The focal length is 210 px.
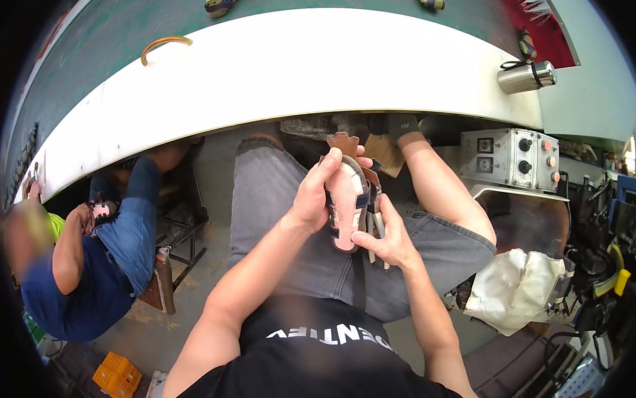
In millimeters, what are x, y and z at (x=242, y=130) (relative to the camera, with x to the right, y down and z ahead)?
(-423, -375, 1089)

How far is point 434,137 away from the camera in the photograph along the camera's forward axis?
1117mm

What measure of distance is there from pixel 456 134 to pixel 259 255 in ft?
4.252

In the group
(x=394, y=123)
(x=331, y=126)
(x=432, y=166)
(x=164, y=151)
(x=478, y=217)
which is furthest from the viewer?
(x=331, y=126)

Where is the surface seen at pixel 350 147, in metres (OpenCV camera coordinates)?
(0.046, -0.074, 0.298)

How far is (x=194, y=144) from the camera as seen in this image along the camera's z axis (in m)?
1.009

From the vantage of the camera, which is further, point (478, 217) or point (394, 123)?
point (394, 123)

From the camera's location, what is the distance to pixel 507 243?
45.9cm

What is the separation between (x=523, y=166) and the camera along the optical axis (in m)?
0.417

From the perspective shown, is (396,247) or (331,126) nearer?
(396,247)

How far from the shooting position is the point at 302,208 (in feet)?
0.963

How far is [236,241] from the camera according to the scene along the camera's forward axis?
42.6 cm

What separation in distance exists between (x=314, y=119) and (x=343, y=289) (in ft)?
2.700

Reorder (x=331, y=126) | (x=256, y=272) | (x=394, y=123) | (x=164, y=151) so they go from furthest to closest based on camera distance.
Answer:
(x=331, y=126) → (x=164, y=151) → (x=394, y=123) → (x=256, y=272)

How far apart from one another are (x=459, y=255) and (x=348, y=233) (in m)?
0.243

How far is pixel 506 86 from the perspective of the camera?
0.344 m

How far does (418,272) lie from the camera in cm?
32.0

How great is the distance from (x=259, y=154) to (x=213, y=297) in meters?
0.293

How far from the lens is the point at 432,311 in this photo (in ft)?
0.995

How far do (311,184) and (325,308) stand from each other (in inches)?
8.50

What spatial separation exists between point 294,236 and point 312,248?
0.121 meters

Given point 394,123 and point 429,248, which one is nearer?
point 429,248

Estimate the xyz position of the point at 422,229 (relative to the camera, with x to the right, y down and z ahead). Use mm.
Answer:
(228, 68, 427)
